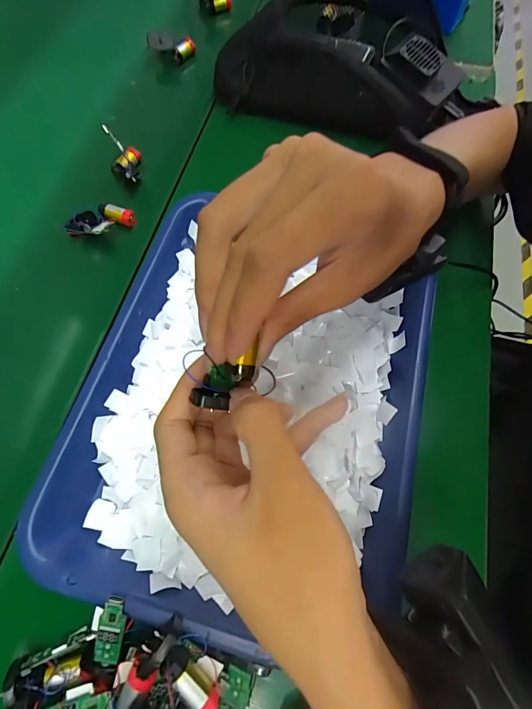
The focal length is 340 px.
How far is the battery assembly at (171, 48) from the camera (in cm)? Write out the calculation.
Edges: (147, 45), (196, 52)
Actual size ~ 6.4 cm
Size in the image = sqrt((196 - 147)**2 + (52 - 45)**2) = 49 px
Depth = focal length * actual size / size in the image = 340 * 6.4 / 49 = 44.4 cm
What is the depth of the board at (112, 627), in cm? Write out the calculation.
Edges: (118, 597), (104, 667)
Actual size ~ 4.4 cm
Size in the image = sqrt((118 - 104)**2 + (667 - 597)**2) = 71 px
Depth = focal length * actual size / size in the image = 340 * 4.4 / 71 = 21.1 cm
